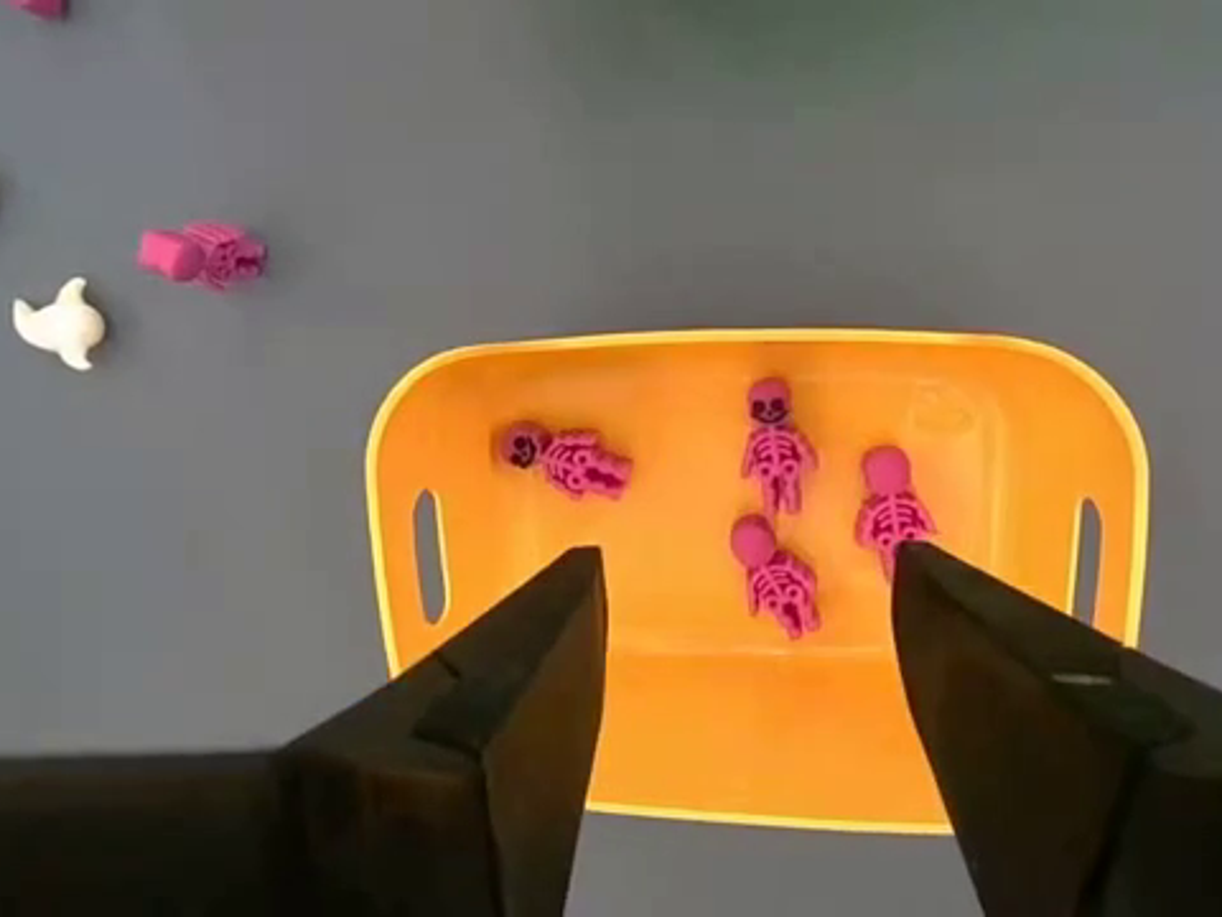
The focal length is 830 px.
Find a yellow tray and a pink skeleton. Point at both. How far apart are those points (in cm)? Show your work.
Yellow tray: pixel (759, 734), depth ≈ 20.3 cm
Pink skeleton: pixel (782, 457), depth ≈ 20.5 cm
Gap across the image ≈ 6.9 cm
Depth gap = 20.5 - 20.3 = 0.2 cm
Distance = √(gap across the image² + depth gap²) = √(6.9² + 0.2²) = 6.9 cm
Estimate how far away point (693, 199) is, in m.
0.207
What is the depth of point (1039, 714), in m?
0.071
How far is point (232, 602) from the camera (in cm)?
26.0
